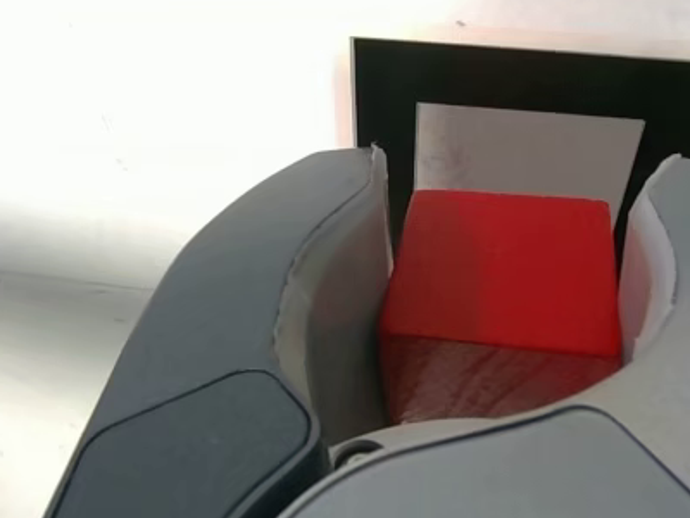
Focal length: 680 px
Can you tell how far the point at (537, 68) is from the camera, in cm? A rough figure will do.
17 cm

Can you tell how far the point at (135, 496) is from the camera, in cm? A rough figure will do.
7 cm

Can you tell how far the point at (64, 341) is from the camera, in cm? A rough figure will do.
30 cm

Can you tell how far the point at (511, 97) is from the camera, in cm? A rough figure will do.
18 cm

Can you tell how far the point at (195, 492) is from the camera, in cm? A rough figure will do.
7 cm

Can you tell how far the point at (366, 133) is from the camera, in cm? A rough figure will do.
19 cm

